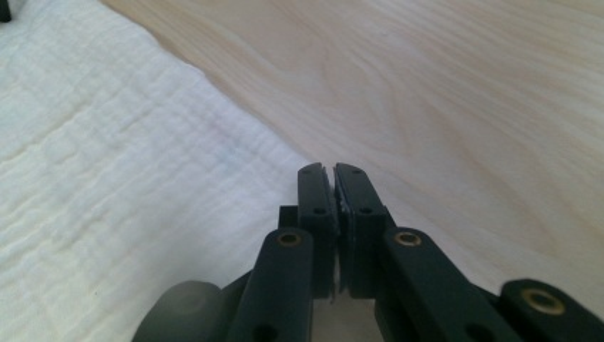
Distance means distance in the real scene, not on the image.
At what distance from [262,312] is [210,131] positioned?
0.10 metres

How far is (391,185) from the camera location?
0.12 metres

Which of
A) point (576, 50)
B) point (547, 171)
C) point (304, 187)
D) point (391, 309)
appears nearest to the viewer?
point (391, 309)

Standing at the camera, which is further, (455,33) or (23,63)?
(23,63)

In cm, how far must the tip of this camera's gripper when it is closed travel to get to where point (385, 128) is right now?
3.8

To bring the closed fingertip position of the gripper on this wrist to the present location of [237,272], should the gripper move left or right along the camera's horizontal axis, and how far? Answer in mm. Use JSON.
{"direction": "left", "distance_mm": 29}

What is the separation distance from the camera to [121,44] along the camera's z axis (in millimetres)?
173

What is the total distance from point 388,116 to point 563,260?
0.08 m

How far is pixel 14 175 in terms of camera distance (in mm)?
143

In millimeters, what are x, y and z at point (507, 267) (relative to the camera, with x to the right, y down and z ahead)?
(67, 31, 99)

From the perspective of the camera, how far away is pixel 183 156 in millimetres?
135

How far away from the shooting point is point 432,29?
0.15m

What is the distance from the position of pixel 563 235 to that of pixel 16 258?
20.4 centimetres

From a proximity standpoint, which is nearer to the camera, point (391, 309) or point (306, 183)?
point (391, 309)

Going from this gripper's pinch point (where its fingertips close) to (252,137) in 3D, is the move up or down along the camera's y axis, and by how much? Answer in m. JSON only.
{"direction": "up", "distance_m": 0.021}

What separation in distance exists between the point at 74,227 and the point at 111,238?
0.02m

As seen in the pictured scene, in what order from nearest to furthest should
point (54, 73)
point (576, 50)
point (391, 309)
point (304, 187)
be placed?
point (391, 309) < point (304, 187) < point (576, 50) < point (54, 73)

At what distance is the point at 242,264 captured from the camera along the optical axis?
10.2cm

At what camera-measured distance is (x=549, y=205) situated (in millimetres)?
106

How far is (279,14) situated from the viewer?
166 millimetres

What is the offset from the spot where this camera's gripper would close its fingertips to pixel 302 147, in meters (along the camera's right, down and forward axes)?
(-0.008, -0.016, 0.017)

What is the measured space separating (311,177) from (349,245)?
2.5 centimetres

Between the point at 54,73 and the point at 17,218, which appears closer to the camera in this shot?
the point at 17,218

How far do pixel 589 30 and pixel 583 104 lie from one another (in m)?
0.04

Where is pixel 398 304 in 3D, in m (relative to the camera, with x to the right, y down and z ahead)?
(0.020, 0.028, 0.065)

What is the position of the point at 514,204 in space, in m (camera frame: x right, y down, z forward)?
(0.075, 0.012, 0.107)

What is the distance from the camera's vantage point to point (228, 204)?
0.402 ft
